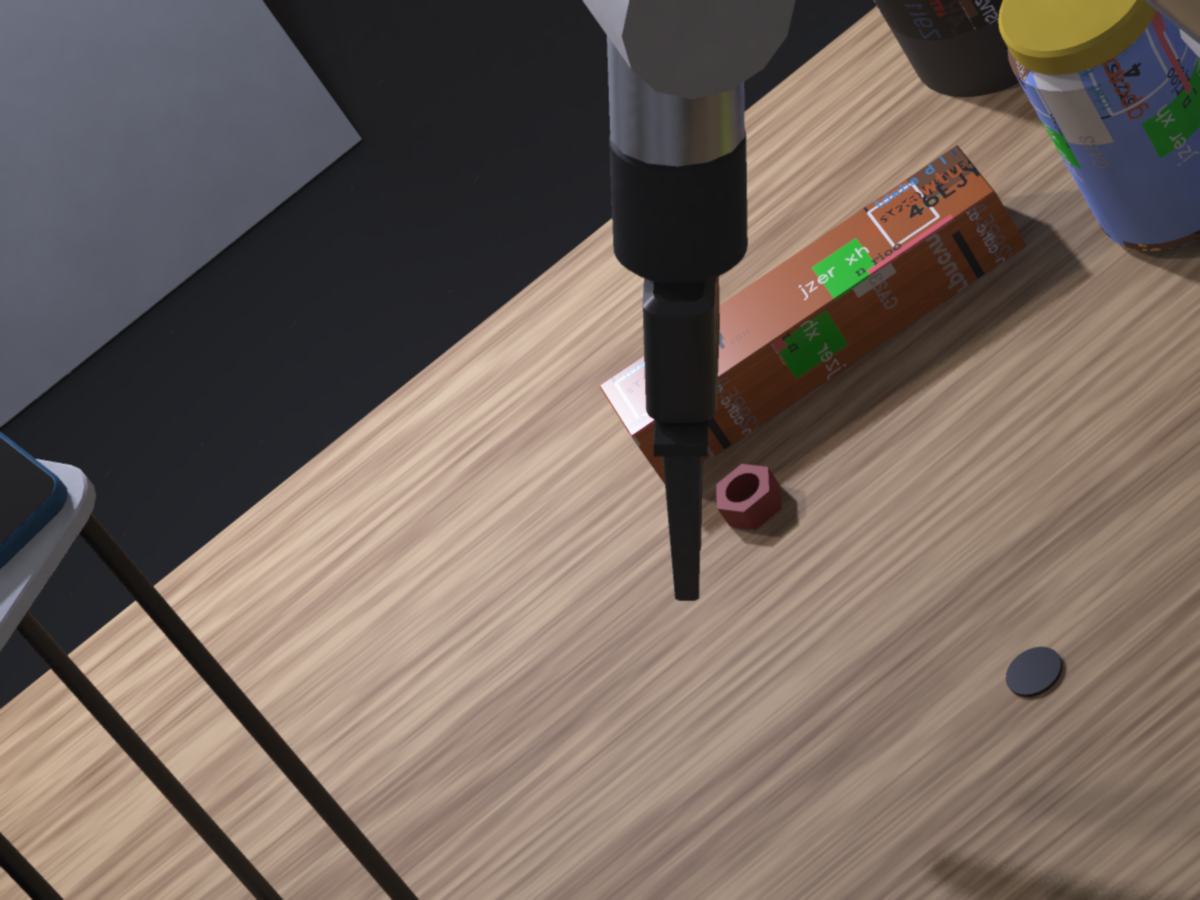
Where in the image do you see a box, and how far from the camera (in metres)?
[840,299], 1.968 metres

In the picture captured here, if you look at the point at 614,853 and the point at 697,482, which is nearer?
the point at 697,482

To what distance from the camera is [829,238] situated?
2.00 metres

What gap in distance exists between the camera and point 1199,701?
5.805 ft

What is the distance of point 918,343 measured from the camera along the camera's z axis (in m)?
1.98

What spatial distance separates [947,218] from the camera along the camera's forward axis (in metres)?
1.97

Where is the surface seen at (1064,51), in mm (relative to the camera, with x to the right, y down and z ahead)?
(198, -170, 1859)

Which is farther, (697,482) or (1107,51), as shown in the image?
(1107,51)

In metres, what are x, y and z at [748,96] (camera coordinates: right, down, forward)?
(0.107, -0.255, 3.139)

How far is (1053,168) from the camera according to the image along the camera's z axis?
2.02m

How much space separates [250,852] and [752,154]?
0.43 metres

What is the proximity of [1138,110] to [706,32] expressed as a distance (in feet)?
1.07

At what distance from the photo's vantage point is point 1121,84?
6.127ft

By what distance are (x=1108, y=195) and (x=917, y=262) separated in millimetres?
99

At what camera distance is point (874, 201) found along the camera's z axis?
2.00 meters

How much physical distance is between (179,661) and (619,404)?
25.7cm

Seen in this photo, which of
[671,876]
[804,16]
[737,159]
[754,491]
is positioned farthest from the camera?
[804,16]

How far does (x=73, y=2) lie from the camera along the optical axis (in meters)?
3.14

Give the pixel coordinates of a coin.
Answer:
[1034, 671]
